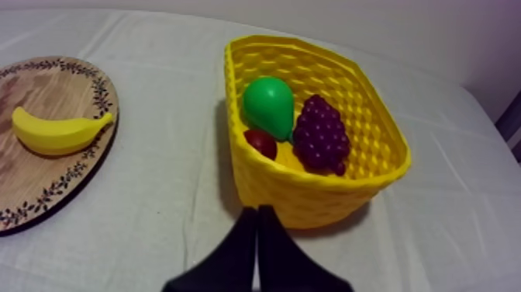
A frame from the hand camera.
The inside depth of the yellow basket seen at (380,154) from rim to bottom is 0.102 m.
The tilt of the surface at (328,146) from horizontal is 38°.
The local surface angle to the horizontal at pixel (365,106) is 84°.
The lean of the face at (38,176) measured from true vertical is 82°.
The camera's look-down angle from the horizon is 46°.
